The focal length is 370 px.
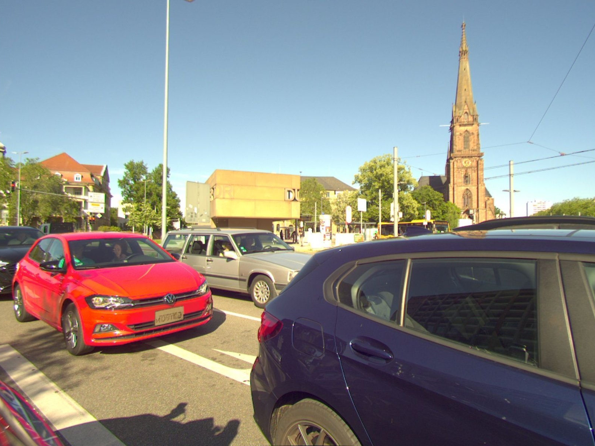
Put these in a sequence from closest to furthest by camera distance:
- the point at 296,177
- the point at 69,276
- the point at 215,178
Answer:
the point at 69,276
the point at 215,178
the point at 296,177

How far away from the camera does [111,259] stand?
6.19 m

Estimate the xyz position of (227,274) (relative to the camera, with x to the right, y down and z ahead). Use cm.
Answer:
(-137, 98, 737)

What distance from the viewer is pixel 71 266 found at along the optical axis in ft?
16.3

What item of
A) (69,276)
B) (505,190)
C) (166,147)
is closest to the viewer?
(69,276)

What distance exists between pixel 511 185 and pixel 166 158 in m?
26.3

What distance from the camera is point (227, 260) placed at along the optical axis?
24.3 ft

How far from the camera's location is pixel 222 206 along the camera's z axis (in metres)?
38.1

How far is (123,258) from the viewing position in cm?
628

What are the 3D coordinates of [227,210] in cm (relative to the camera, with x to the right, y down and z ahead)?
(-707, -126, 3822)

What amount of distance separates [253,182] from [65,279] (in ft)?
114

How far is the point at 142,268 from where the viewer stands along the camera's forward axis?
16.6 feet

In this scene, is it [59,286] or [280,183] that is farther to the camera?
[280,183]

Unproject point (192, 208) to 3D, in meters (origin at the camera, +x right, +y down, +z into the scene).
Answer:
(-4.18, -0.57, 14.97)

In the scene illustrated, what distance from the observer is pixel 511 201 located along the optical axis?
29.2m

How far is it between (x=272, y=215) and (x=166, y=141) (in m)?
23.5

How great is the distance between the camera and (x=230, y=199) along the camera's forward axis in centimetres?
3832

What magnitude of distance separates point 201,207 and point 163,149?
136 inches

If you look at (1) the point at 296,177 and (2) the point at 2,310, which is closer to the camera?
(2) the point at 2,310

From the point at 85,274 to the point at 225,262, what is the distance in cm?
304

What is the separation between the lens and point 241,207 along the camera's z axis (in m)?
38.7

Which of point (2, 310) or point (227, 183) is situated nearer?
point (2, 310)

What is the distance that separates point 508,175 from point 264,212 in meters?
23.1
